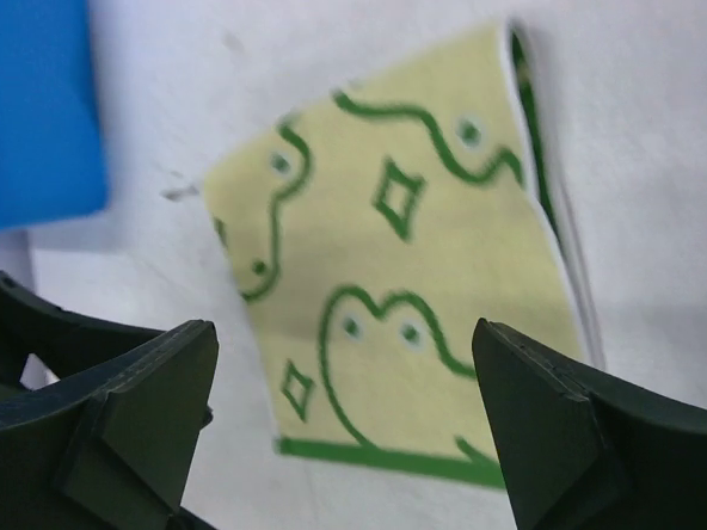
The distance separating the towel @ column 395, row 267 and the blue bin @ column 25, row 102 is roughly 14.8 inches.
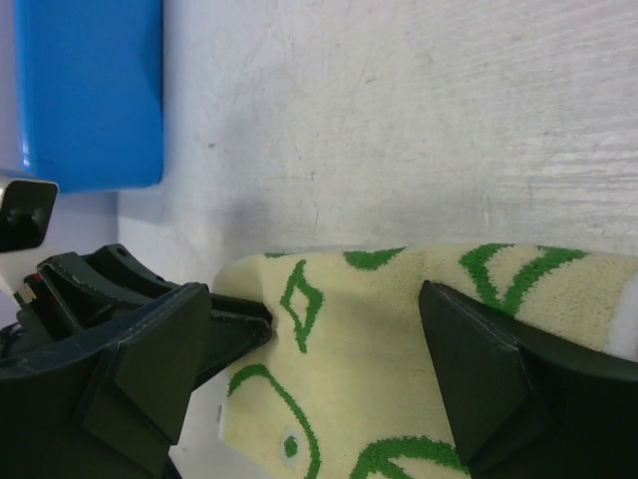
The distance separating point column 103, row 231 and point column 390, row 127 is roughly 24.7 inches.
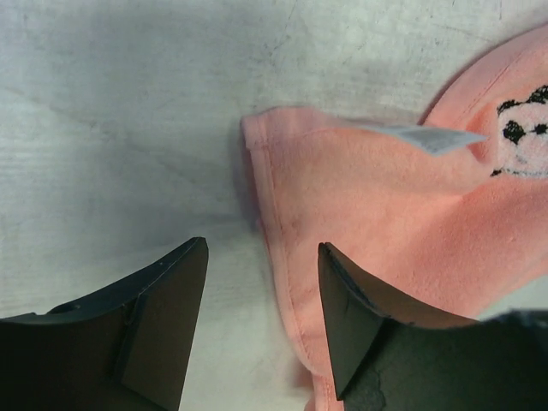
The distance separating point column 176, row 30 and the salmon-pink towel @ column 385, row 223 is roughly 5.5 inches.
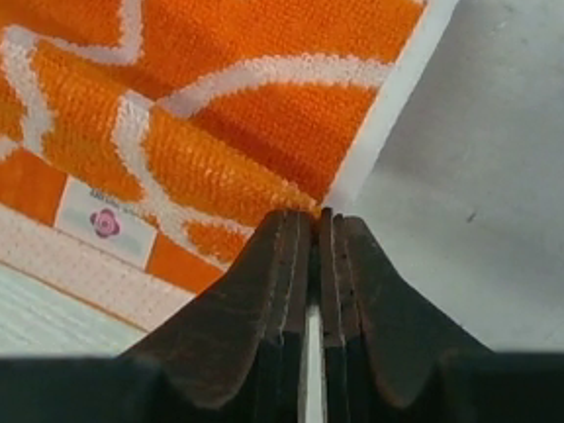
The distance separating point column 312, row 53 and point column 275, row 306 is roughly 3.6 inches.
